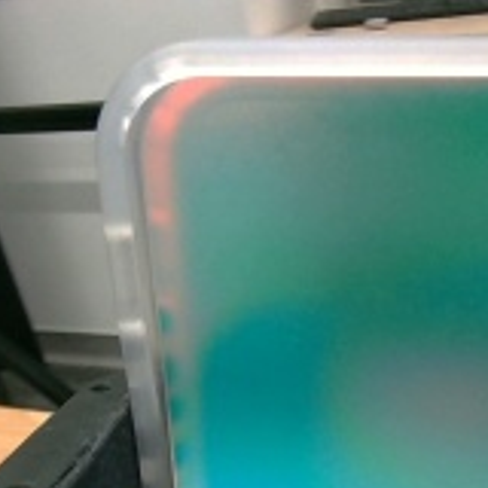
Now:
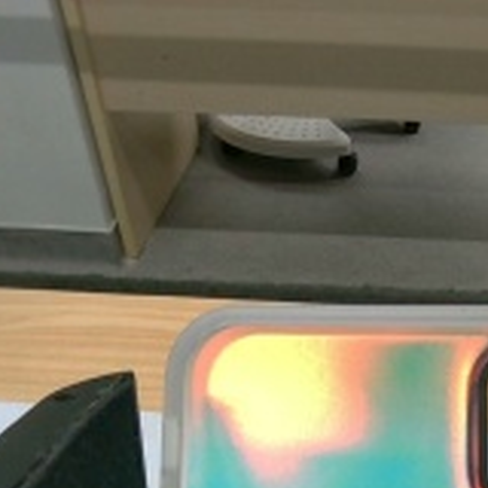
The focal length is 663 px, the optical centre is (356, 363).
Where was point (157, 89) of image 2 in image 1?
hidden
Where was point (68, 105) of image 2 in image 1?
hidden
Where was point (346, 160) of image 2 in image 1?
out of view
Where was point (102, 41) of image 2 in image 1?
hidden
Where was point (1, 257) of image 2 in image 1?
hidden
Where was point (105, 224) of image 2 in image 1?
hidden
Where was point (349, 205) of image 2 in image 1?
out of view
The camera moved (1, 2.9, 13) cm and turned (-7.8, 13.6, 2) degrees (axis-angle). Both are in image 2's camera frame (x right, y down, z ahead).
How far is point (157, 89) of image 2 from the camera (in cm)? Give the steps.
Match in image 1: hidden, so can't triangulate
Depth ~ 121.9 cm
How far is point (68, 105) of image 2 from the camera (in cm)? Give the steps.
Match in image 1: hidden, so can't triangulate
Depth ~ 122.2 cm
